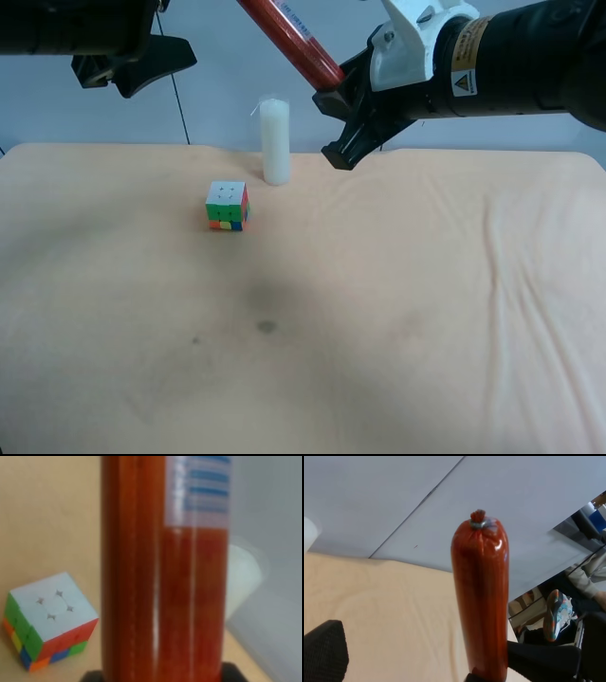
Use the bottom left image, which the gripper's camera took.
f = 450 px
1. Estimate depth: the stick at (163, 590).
around 0.090 meters
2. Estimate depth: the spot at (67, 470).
around 0.605 meters
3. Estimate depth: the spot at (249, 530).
around 0.501 meters
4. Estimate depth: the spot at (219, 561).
around 0.095 meters
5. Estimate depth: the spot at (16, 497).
around 0.543 meters
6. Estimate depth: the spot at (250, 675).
around 0.505 meters
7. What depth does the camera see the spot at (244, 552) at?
around 0.388 meters
